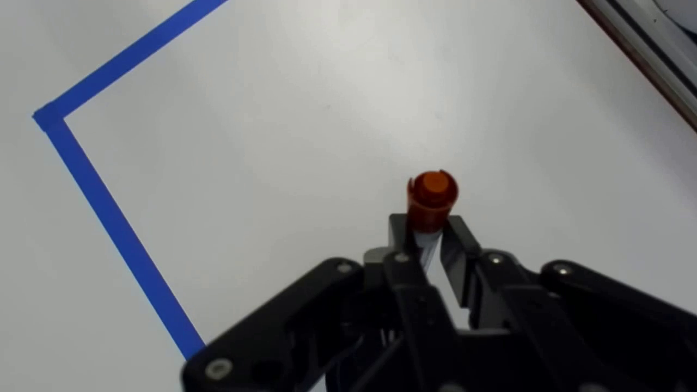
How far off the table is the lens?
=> 39.1 cm
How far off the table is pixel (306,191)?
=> 0.0 cm
